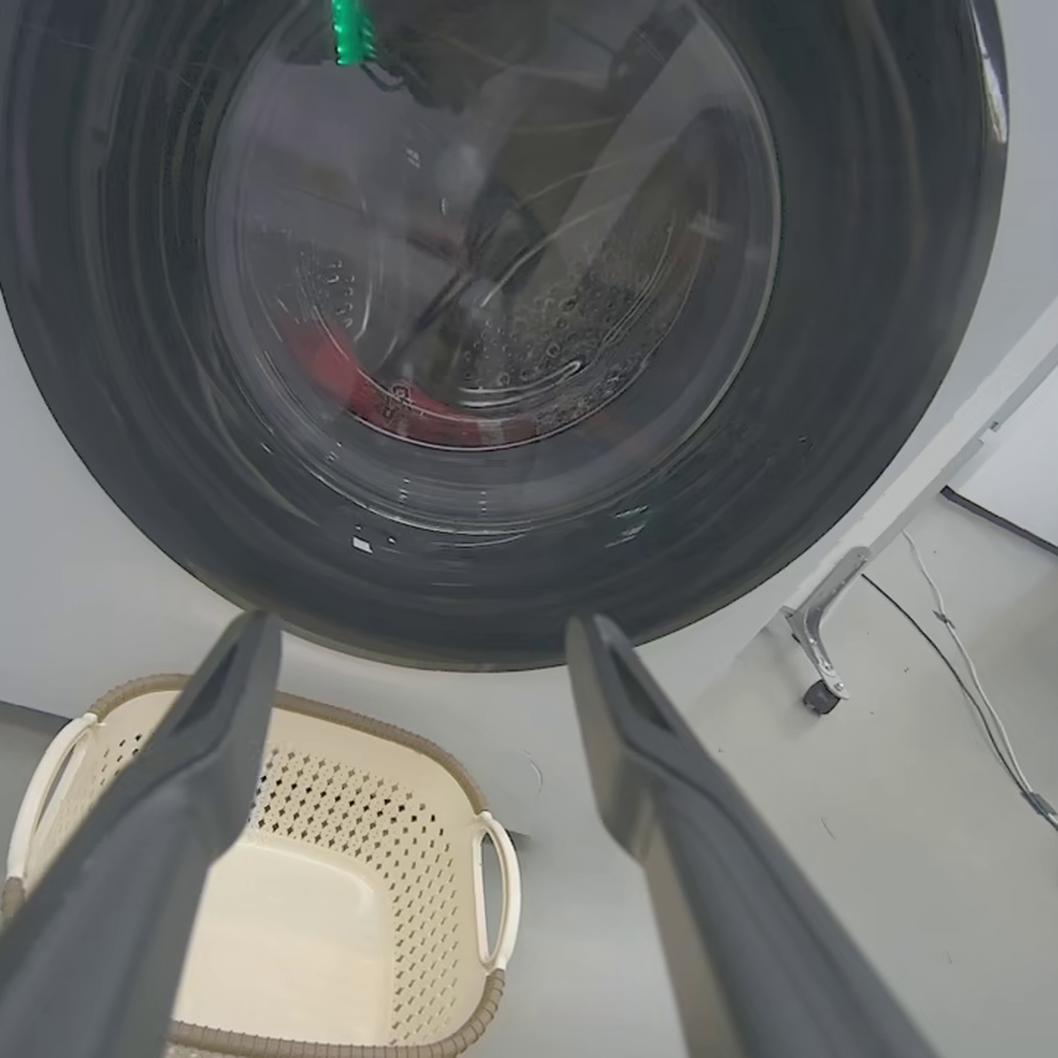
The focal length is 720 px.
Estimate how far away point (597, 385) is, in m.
0.43
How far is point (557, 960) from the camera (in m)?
0.58
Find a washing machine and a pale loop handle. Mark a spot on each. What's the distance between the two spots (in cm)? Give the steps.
Washing machine: pixel (237, 200), depth ~ 35.6 cm
Pale loop handle: pixel (80, 725), depth ~ 40.1 cm
Offset in the image plane ~ 29.5 cm
Depth offset = 40.1 - 35.6 = 4.5 cm
Total distance = sqrt(offset in the image plane**2 + depth offset**2) = sqrt(29.5**2 + 4.5**2) = 29.8 cm
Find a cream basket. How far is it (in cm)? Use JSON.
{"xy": [348, 967], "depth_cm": 50.1}
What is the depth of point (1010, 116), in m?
0.31
